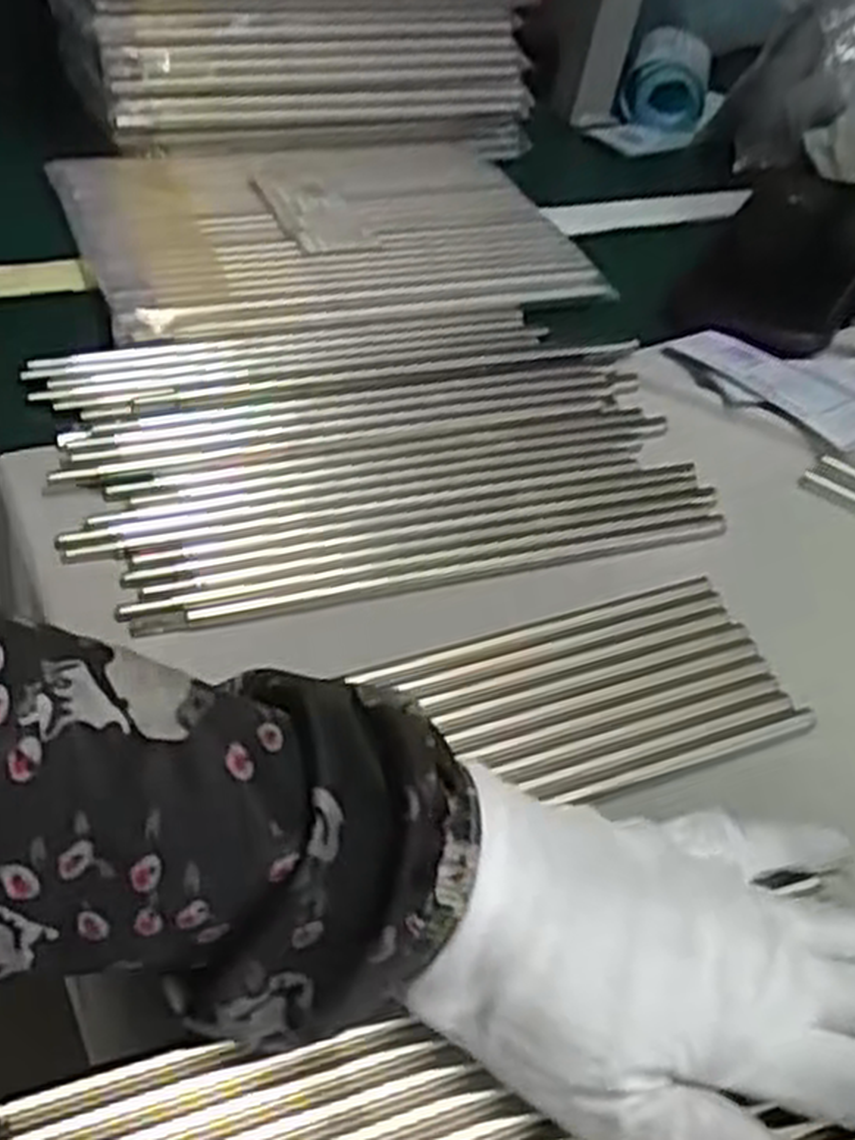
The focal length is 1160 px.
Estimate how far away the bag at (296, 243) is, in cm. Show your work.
Opposite edges: (79, 257), (565, 235)
True size: about 25.0 cm
Size in pixels = sqrt((565 - 79)^2 + (257 - 235)^2) = 486 px
Distance from the camera = focal length * true size / size in pixels = 1160 * 25.0 / 486 = 59.7 cm
